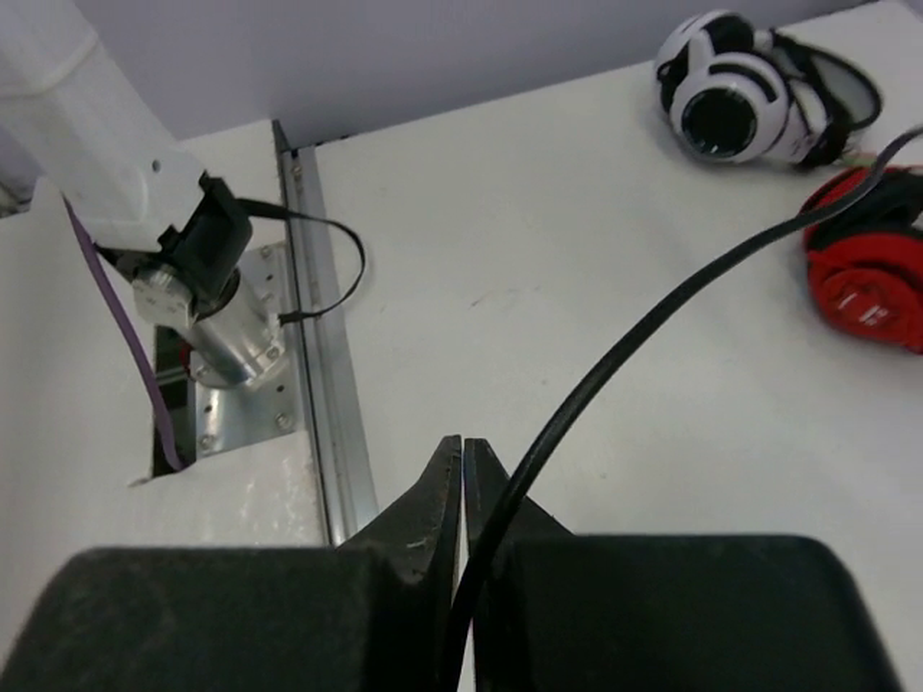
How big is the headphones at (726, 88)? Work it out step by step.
Actual size ≈ 18.3 cm
Edges: (657, 60), (850, 140)
Size in pixels = sqrt((850 - 657)^2 + (140 - 60)^2) = 209 px
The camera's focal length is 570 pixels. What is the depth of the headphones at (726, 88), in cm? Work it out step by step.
Depth = focal length * actual size / size in pixels = 570 * 18.3 / 209 = 49.9 cm
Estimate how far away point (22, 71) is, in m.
0.246
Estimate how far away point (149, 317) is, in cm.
38.6
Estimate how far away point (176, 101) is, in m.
0.591
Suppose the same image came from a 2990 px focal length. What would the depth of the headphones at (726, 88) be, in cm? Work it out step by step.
Depth = focal length * actual size / size in pixels = 2990 * 18.3 / 209 = 261.8 cm
